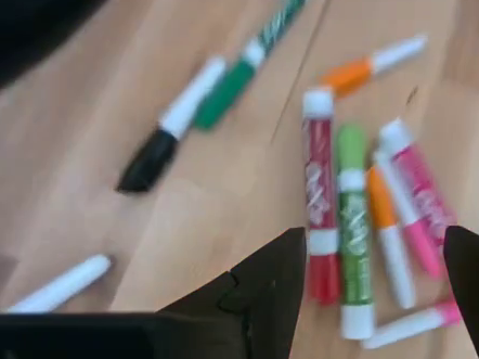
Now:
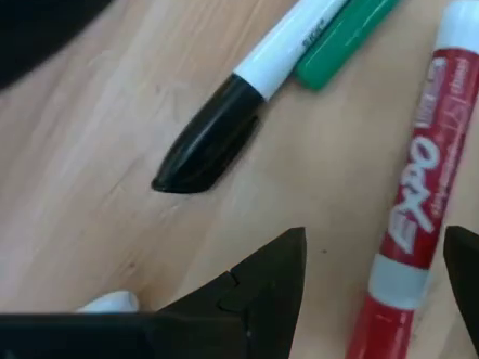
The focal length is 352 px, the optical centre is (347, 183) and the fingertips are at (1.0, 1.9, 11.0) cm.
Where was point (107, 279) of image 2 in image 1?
[88, 249]
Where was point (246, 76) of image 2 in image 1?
[165, 127]
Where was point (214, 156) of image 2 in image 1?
[151, 172]
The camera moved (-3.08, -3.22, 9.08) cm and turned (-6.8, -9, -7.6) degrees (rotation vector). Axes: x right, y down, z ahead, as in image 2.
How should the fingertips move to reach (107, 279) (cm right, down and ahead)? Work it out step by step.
Same point in image 1: (88, 249)
Lens distortion: small
Corrected for the turn = (88, 249) rotated by (6.8, 9, 7.6) degrees = (164, 175)
Shift in y = 175 - 279 = -104 px
Pixels from centre = 175 - 183 = -8 px
Depth = (focal length * move down - pixels from centre * move ahead) / shift = (352 * (-3.22) - (-8) * 9.08) / (-104) = (-1133.44 - (-72.64)) / (-104) = -1060.8 / (-104) = 10.2 cm
Right of the camera = (x - centre x) * depth / focal length = (107 - 347) * 10.2 / 352 = -7.0 cm
Down from the camera = (y - centre y) * depth / focal length = (279 - 183) * 10.2 / 352 = 2.8 cm
Offset = (right, down, depth) - fingertips = (-7.0, 2.8, 10.2) - (1.0, 1.9, 11.0) = (-8.0, 0.9, -0.8) cm
Between the fingers? no
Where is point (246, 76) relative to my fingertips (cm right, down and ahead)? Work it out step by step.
Same point in image 1: (165, 127)
Lens distortion: small
Corrected for the turn = (165, 127) rotated by (6.8, 9, 7.6) degrees = (237, 69)
Shift in x = 237 - 246 = -9 px, too small to triangulate
Depth ~ 10.0 cm
Right of the camera = (x - centre x) * depth / focal length = (246 - 347) * 10.0 / 352 = -2.9 cm
Down from the camera = (y - centre y) * depth / focal length = (76 - 183) * 10.0 / 352 = -3.0 cm
Offset = (right, down, depth) - fingertips = (-2.9, -3.0, 10.0) - (1.0, 1.9, 11.0) = (-3.9, -4.9, -1.0) cm
Between the fingers? no
